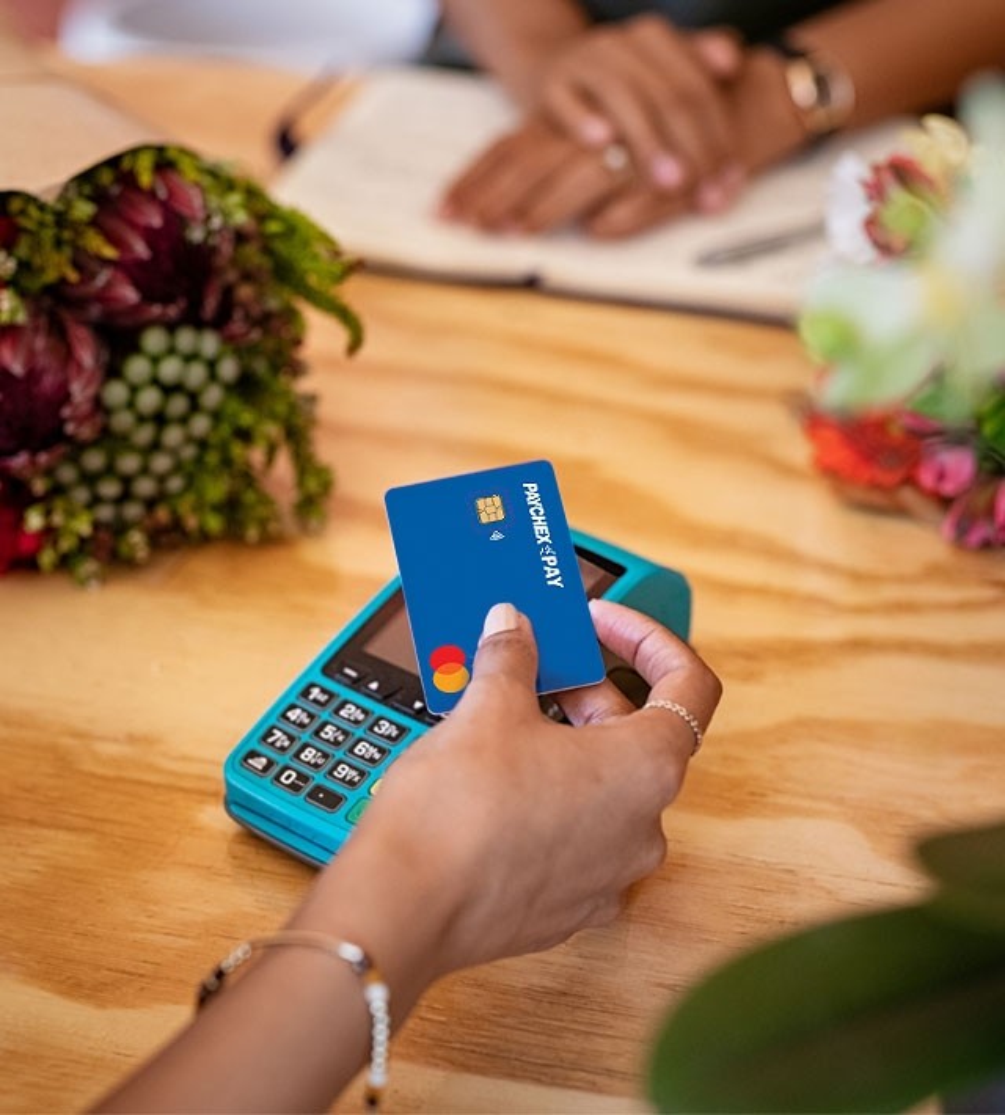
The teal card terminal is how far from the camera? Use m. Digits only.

0.765

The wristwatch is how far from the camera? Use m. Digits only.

1.139

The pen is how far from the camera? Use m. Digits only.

1.051

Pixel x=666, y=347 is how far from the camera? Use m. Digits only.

1.020

